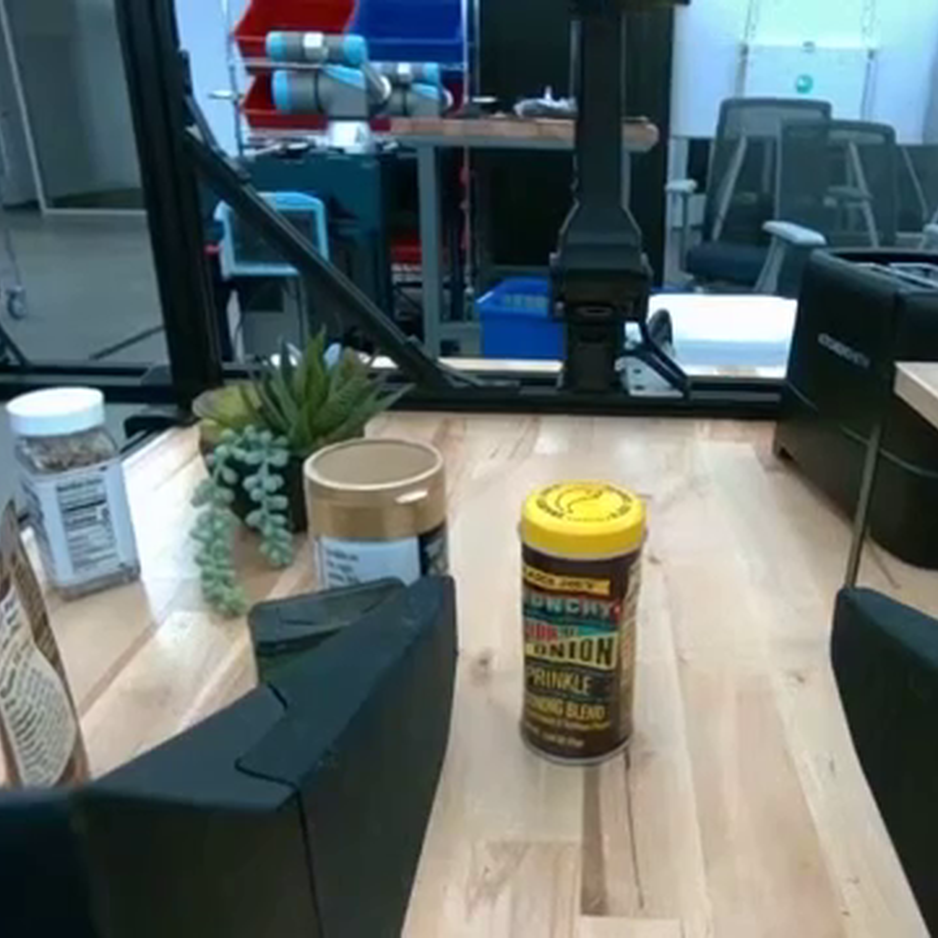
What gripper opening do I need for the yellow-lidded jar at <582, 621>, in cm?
4.4
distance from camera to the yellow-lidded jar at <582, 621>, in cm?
32.5
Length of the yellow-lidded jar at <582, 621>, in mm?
116
